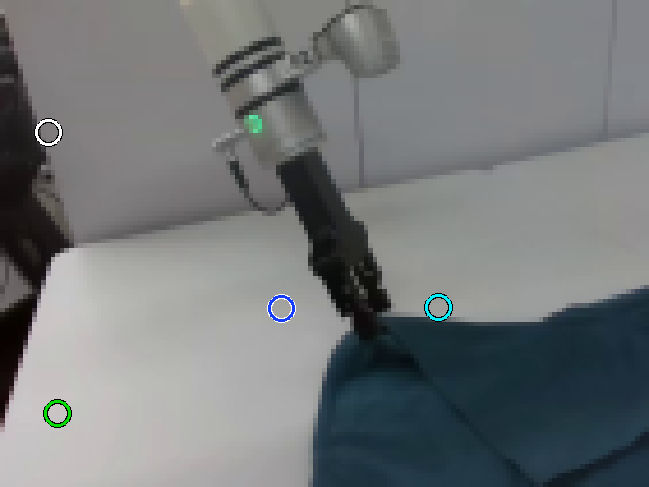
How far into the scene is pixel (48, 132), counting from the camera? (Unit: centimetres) Roughly 74.4 cm
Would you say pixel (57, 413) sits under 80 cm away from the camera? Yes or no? Yes
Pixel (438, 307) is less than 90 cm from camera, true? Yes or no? Yes
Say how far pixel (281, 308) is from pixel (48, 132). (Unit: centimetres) Roughly 38.0 cm
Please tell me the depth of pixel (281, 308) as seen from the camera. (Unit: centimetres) Roughly 60.0 cm
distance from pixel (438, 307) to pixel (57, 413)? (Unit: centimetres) Roughly 33.6 cm
